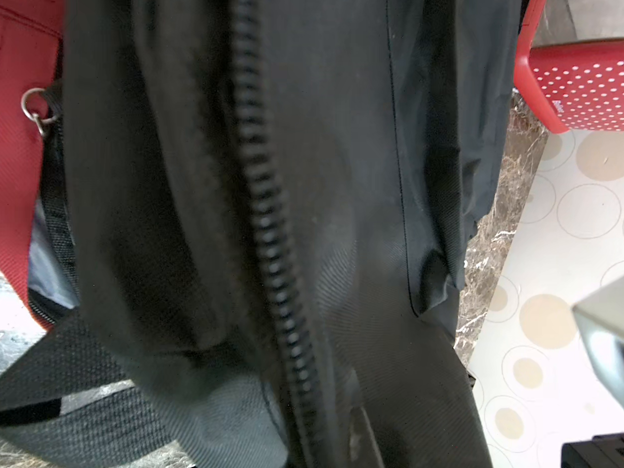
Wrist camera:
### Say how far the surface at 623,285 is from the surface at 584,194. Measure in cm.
76.6 cm.

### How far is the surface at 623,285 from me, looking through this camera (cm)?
7.8 cm.

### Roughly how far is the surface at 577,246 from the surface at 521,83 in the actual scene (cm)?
36.9 cm.

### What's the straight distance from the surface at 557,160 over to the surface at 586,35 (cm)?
36.2 cm.

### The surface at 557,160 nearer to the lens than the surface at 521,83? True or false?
False.

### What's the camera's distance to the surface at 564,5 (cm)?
43.4 cm.

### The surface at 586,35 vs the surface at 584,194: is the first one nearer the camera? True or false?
True.

